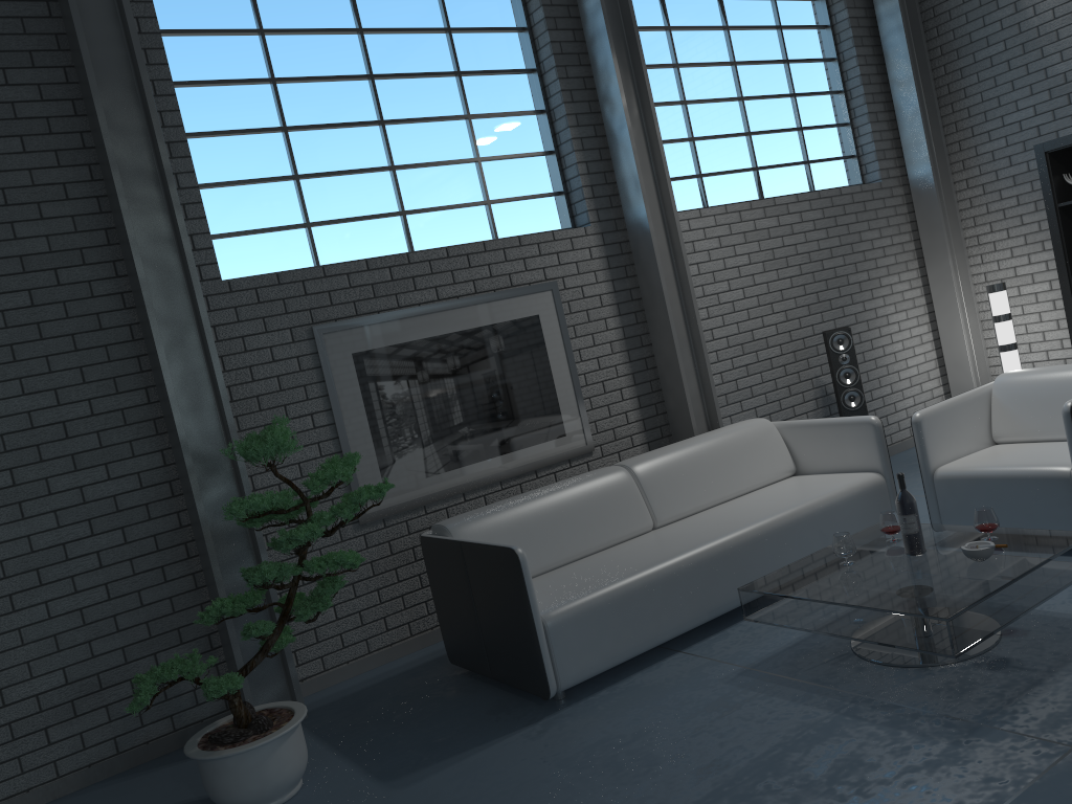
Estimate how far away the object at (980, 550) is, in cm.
328.3
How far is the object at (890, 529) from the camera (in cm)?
374.8
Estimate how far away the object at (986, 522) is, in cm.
349.3
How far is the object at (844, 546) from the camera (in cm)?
358.7
